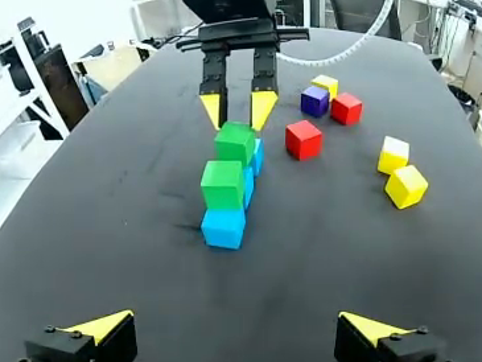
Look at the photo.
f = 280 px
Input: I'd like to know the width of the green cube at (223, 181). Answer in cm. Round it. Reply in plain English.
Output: My estimate is 3 centimeters.
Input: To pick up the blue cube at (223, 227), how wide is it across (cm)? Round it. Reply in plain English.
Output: Probably around 4 centimeters.
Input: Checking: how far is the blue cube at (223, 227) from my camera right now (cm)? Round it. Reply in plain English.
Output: About 23 centimeters from the camera.
